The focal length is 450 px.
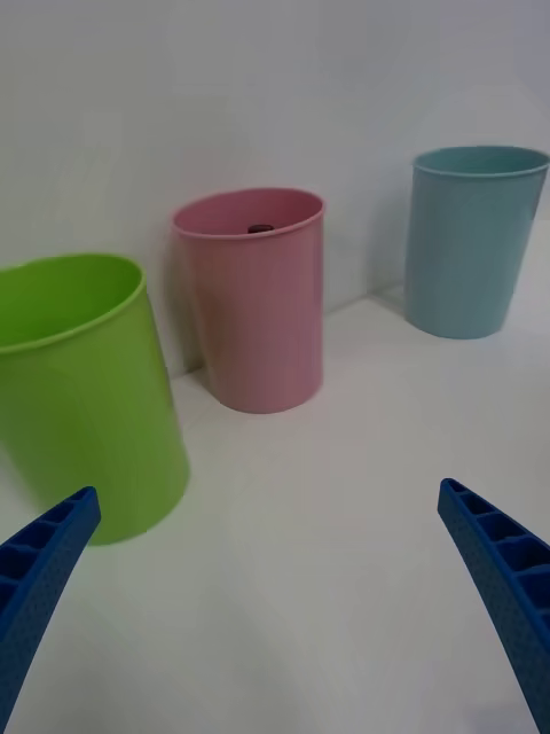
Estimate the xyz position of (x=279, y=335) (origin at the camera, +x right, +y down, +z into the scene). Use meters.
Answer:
(0.006, -0.036, 0.483)

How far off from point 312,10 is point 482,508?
56.9cm

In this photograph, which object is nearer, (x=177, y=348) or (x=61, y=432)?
(x=61, y=432)

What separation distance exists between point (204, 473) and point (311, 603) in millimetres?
175

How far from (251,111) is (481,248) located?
1.058ft

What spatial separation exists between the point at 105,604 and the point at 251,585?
0.395ft

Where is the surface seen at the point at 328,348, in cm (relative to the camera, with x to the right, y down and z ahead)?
(7.8, -3.0, 64.2)

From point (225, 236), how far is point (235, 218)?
5.81 inches

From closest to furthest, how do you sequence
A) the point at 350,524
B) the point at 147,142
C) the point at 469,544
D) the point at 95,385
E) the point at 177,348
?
1. the point at 469,544
2. the point at 95,385
3. the point at 350,524
4. the point at 147,142
5. the point at 177,348

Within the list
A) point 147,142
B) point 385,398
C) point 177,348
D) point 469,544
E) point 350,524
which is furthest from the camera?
point 177,348

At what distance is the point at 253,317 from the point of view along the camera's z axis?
0.46m

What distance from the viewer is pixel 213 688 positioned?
31.3 centimetres

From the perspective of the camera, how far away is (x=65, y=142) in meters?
0.43

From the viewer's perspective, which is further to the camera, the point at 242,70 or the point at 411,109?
the point at 411,109

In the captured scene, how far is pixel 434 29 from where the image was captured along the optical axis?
0.58m

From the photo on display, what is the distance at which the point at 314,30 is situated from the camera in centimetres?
50.7

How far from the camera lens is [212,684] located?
1.034 ft

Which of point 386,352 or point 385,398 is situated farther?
point 386,352

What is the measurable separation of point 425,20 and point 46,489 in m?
0.69

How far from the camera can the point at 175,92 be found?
1.520 ft

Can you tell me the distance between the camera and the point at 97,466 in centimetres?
35.6

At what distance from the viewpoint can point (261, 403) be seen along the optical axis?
1.745 feet

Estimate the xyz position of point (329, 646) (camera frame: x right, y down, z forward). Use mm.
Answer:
(41, 204, 329)
